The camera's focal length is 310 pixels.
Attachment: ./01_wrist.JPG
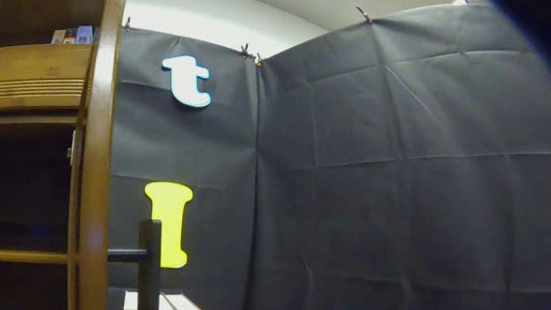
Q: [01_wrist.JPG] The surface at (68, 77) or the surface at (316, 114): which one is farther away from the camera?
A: surface at (316, 114)
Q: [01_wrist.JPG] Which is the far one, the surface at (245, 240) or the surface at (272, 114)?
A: surface at (272, 114)
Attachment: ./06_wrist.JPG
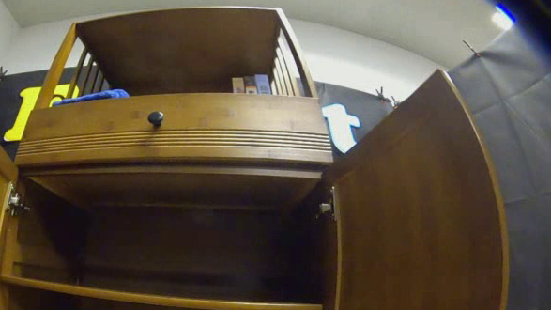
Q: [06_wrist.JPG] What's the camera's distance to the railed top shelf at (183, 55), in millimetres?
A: 928
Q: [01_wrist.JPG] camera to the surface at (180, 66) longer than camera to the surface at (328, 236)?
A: Yep.
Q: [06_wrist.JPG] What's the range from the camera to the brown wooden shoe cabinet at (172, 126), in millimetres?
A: 468
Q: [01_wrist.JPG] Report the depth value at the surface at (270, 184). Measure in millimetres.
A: 1104
